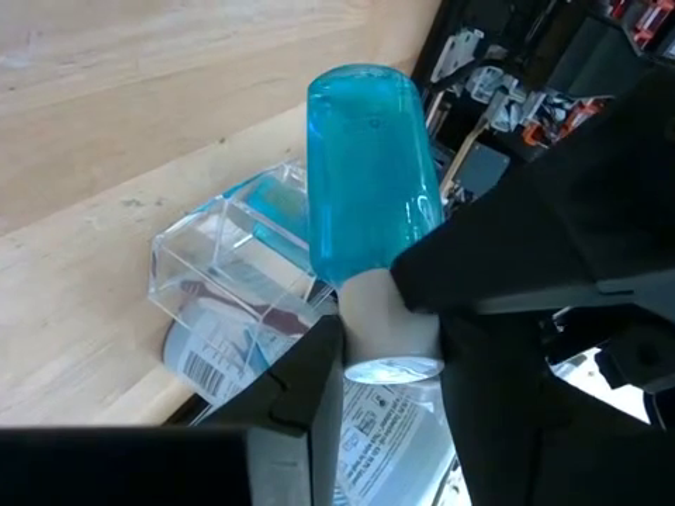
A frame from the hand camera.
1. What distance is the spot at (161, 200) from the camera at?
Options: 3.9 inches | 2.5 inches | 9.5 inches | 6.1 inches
9.5 inches
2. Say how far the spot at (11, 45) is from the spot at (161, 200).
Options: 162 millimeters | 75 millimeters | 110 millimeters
110 millimeters
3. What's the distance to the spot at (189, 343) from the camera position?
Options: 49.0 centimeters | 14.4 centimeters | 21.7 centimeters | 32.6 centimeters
32.6 centimeters
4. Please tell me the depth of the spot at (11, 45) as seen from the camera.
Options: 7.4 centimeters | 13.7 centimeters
13.7 centimeters
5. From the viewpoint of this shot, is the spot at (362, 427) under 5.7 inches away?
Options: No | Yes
No
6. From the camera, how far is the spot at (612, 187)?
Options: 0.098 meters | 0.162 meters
0.098 meters
